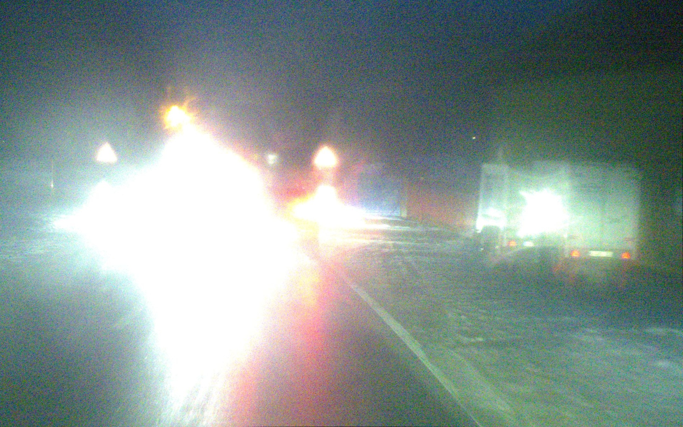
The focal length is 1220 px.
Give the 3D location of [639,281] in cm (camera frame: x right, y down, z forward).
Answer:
(637, 154, 2584)

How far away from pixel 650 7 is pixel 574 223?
5348 mm

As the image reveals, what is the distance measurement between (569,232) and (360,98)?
27.7 metres

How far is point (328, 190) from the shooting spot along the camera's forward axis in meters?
53.2

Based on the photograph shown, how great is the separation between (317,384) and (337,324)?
12.8 feet

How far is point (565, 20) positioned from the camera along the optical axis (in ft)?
102

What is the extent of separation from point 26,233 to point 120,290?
1800 centimetres

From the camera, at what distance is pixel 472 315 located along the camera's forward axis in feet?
47.9

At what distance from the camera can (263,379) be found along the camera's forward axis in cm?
974

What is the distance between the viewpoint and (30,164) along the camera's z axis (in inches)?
2091

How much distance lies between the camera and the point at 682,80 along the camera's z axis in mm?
25732

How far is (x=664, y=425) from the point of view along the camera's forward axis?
25.1ft

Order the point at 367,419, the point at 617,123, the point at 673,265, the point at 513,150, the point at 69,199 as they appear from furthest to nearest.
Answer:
1. the point at 69,199
2. the point at 513,150
3. the point at 617,123
4. the point at 673,265
5. the point at 367,419

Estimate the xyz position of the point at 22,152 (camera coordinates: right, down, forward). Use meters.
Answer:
(-13.82, -2.46, 53.10)

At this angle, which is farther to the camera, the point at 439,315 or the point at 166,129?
the point at 166,129

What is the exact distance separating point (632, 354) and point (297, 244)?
14211mm

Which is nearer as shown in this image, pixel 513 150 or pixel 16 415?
pixel 16 415

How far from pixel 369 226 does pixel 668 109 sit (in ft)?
90.9

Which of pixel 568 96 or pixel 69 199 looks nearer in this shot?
pixel 568 96

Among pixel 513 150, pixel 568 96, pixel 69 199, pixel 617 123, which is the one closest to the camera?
pixel 617 123

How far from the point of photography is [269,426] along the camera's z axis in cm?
801

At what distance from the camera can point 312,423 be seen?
8059 mm

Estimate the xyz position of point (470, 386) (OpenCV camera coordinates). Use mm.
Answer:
(1020, 1373, 9475)
